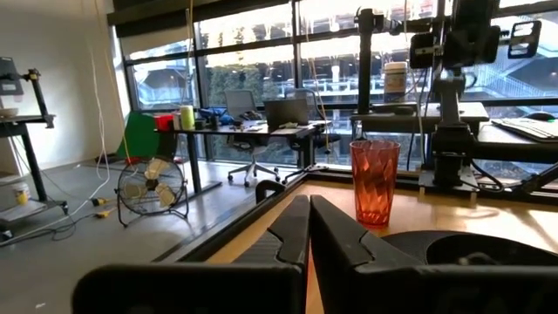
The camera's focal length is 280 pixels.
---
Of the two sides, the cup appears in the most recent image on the right.
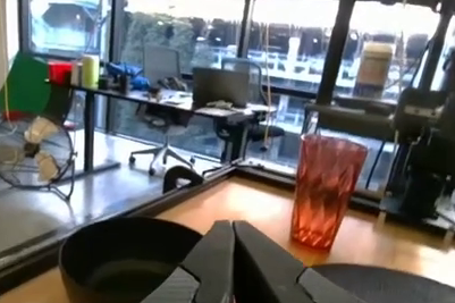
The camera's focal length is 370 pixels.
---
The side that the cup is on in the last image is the right.
